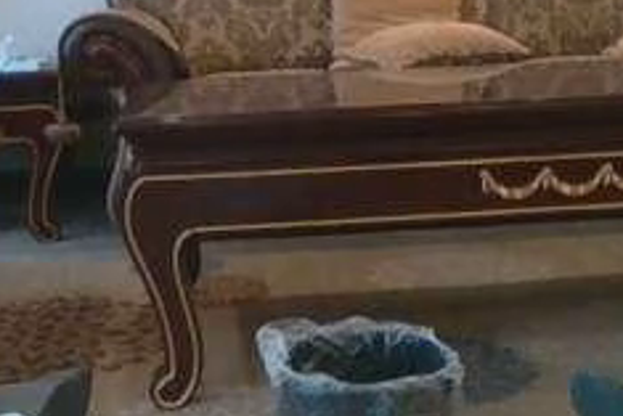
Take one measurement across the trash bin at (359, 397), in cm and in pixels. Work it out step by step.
Real size ≈ 21.0 cm
Opposite edges: (277, 397), (457, 397)
Apparent size = 457 − 277 = 180 px
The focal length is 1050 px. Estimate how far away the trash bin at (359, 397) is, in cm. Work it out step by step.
Depth = focal length × real size / apparent size = 1050 × 21.0 / 180 = 122.5 cm
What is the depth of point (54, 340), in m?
2.211
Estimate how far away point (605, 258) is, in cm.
269.6
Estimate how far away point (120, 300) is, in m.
2.483
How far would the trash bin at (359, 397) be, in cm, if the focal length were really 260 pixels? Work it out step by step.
Depth = focal length × real size / apparent size = 260 × 21.0 / 180 = 30.3 cm
